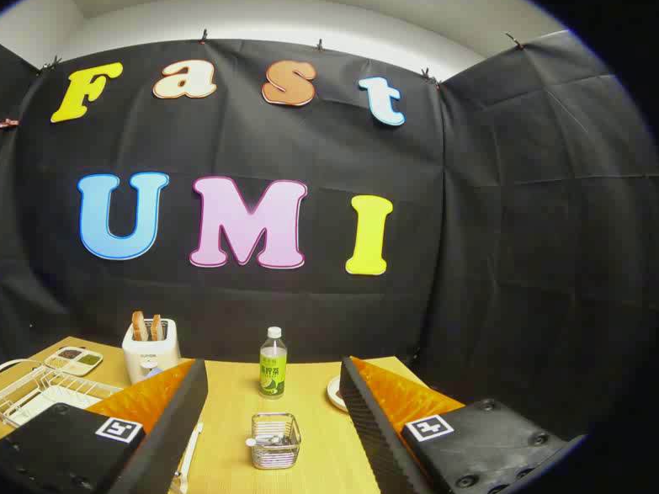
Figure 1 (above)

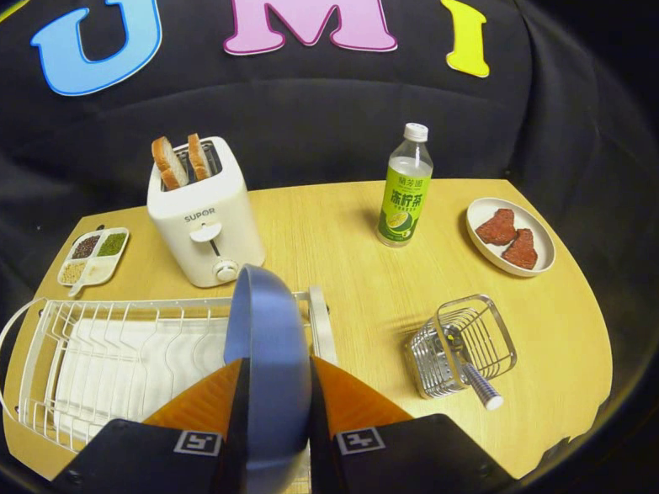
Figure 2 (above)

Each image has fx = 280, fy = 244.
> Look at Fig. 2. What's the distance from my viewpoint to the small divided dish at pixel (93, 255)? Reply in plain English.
In camera coordinates, the small divided dish at pixel (93, 255) has a depth of 34.4cm.
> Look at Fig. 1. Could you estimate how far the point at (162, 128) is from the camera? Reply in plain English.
Looking through the camera, the point at (162, 128) is about 66.7cm away.
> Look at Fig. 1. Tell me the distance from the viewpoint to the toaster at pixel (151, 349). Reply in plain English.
The picture puts the toaster at pixel (151, 349) at a depth of 42.2cm.
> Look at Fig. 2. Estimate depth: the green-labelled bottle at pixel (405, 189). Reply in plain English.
Measured from the camera, the green-labelled bottle at pixel (405, 189) is 34.9cm away.
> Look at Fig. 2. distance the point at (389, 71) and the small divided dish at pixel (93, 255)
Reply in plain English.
distance from the point at (389, 71) to the small divided dish at pixel (93, 255) is roughly 70.0cm
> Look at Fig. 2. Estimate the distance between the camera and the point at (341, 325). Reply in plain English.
Judging by eye, the point at (341, 325) is 33.1cm from the camera.
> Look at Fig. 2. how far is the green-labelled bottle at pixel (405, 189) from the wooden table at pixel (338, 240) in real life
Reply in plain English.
The actual distance between the wooden table at pixel (338, 240) and the green-labelled bottle at pixel (405, 189) is close to 14.9cm.
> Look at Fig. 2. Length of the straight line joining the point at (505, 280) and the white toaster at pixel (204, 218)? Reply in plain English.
The point at (505, 280) and the white toaster at pixel (204, 218) sit about 44.9cm from each other.
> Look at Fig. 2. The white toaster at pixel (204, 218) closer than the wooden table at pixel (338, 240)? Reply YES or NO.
YES
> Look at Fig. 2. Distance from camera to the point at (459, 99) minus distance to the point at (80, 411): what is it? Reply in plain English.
Behind the point at (80, 411), at a greater camera distance, sits the point at (459, 99), by 36.9cm.
